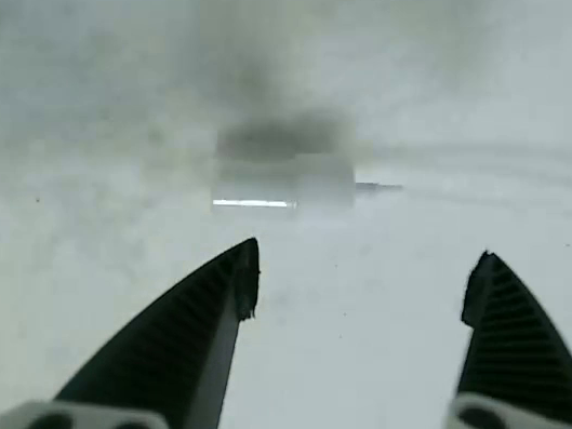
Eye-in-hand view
1. From the camera, how far is pixel <66, 257>?
[1] 20 centimeters
[2] 39 centimeters
1
2. What distance is there between pixel <427, 52> and pixel <463, 0>?
[1] 2 centimeters
[2] 4 centimeters
1
3. Is pixel <427, 52> more in the foreground than pixel <316, 236>?
[1] Yes
[2] No
1
4. Seen from the camera, which is farther off, pixel <562, 258> or pixel <500, 142>?
[1] pixel <562, 258>
[2] pixel <500, 142>
1
5. Tell me the distance from the viewpoint to pixel <509, 226>.
[1] 15 centimeters
[2] 6 centimeters
[3] 24 centimeters
[4] 9 centimeters
3
6. How far from the camera would you say pixel <463, 0> is?
[1] 27 centimeters
[2] 18 centimeters
2
